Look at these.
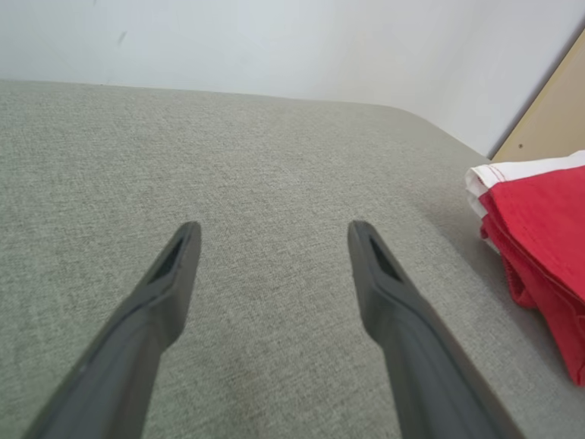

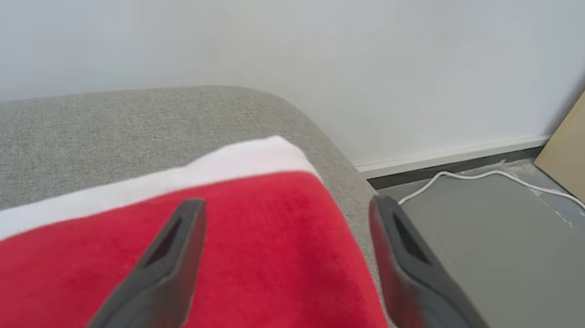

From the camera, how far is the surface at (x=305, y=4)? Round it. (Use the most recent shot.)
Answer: 49 centimeters
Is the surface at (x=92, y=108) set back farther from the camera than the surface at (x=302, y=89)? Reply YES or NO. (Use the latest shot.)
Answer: NO
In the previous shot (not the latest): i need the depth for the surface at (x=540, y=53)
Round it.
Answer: 104 centimeters
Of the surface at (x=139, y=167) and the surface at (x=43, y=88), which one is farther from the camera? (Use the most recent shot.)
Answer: The surface at (x=43, y=88)
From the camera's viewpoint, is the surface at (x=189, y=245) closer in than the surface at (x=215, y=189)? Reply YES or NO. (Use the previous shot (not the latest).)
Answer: YES
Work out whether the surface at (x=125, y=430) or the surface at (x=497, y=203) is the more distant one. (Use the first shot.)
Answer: The surface at (x=497, y=203)
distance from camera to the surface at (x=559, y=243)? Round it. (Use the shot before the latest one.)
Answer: 24 centimeters
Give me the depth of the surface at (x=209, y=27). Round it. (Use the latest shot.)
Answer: 46 centimeters
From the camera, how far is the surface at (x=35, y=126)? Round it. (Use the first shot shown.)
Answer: 21 centimeters
